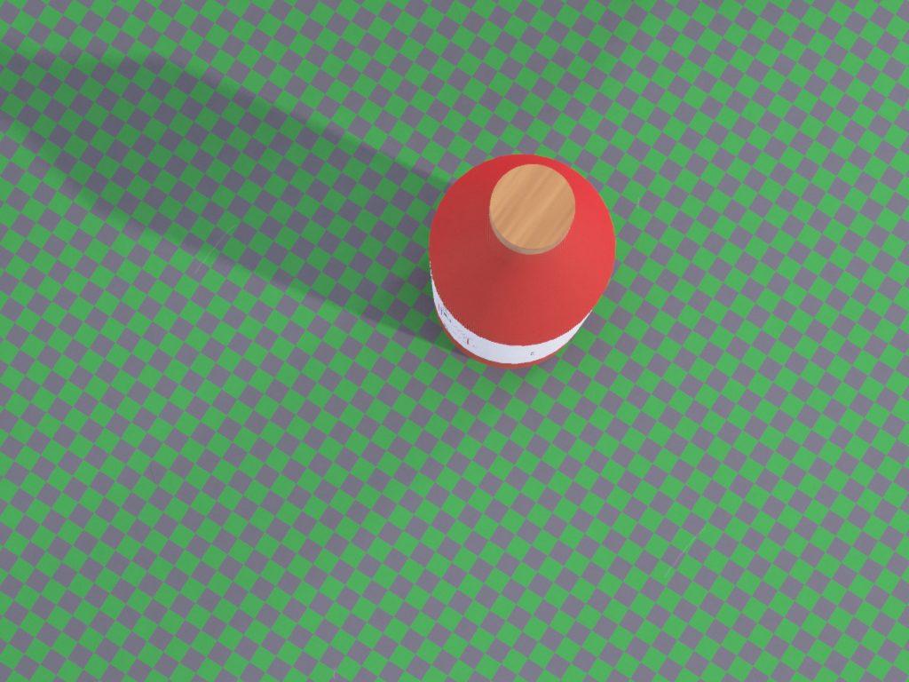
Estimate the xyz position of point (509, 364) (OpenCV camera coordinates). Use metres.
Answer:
(0.026, 0.011, 0.996)

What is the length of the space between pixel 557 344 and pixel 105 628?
0.887 feet

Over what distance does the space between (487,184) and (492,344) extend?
94 millimetres

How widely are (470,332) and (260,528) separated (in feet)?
0.65

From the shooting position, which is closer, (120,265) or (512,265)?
(512,265)

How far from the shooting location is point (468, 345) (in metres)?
0.96

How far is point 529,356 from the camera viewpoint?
0.95m

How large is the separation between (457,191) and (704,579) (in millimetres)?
282

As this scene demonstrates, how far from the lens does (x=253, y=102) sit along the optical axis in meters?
1.04

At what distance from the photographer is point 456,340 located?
98.4cm

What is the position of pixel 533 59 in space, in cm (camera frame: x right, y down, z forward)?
(4.0, -14.0, 103.7)

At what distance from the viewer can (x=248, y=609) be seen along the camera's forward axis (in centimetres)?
101.6

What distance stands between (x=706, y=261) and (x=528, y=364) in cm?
10.5

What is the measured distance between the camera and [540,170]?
729 mm

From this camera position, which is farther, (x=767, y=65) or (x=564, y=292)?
(x=767, y=65)

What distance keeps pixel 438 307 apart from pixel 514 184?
8.89 inches

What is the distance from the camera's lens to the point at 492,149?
103.4 centimetres

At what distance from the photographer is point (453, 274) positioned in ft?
2.71

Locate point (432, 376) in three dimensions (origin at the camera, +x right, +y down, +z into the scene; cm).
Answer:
(-1.1, 1.8, 102.5)

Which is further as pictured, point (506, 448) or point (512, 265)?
point (506, 448)

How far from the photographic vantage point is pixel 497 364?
3.294 ft
